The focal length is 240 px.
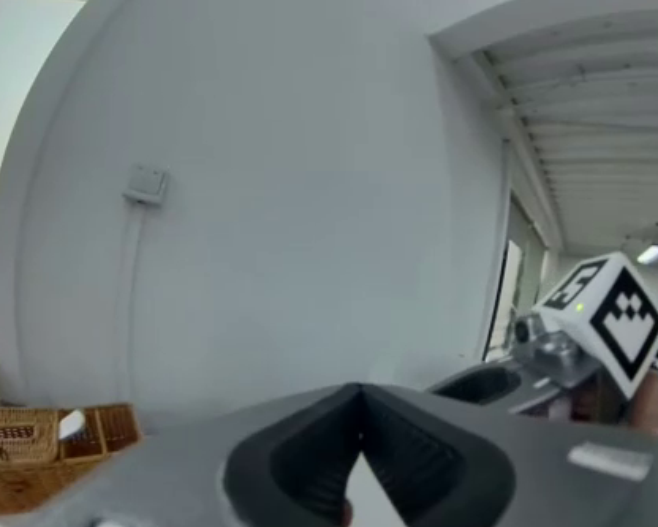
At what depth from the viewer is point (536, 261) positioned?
3.38 meters

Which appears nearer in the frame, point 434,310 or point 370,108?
point 370,108

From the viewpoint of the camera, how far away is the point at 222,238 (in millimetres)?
577

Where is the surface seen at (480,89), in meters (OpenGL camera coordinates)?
(0.959, 1.150, -1.185)

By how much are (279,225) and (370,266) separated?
37.6 centimetres

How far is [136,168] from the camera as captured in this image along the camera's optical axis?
0.43 m

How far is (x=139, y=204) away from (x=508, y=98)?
221.9cm

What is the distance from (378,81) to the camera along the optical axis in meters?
0.79

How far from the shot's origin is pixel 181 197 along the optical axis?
513 millimetres

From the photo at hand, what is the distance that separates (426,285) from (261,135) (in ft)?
3.04

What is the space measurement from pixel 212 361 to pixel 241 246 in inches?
12.59

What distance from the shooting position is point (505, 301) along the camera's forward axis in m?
2.67

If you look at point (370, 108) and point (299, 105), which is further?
point (370, 108)

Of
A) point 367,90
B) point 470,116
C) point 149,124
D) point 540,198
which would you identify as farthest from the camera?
point 540,198

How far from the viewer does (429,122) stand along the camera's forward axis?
0.98m

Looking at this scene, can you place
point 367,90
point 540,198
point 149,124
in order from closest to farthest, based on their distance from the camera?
1. point 149,124
2. point 367,90
3. point 540,198

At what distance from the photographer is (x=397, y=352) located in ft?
3.33

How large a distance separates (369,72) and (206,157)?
681 mm

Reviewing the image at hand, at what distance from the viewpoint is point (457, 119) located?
112.1 centimetres

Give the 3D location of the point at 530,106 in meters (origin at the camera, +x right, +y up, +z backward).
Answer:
(1.538, 1.247, -1.300)

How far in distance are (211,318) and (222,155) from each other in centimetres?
41.4

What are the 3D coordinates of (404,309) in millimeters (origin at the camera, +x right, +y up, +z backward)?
(329, -202, -1002)

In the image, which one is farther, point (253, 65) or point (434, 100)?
point (434, 100)
